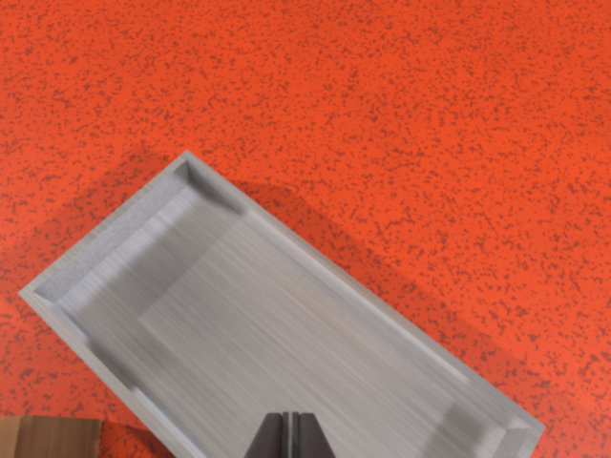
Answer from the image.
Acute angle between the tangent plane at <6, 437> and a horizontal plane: 0 degrees
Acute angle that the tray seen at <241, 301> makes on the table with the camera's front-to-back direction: 55 degrees
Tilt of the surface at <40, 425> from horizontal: 90 degrees
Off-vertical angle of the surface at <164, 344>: 90 degrees
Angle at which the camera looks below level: 65 degrees
